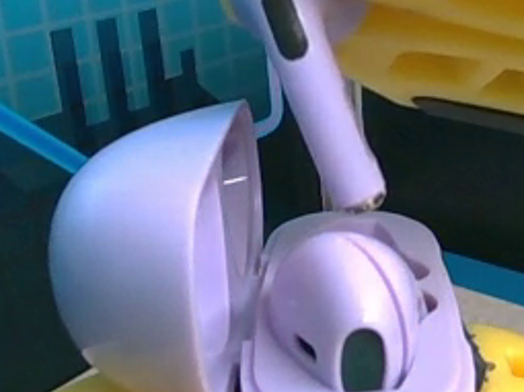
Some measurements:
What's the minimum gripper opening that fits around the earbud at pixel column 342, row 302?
~1.6 centimeters
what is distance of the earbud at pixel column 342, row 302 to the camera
~7.4 centimeters
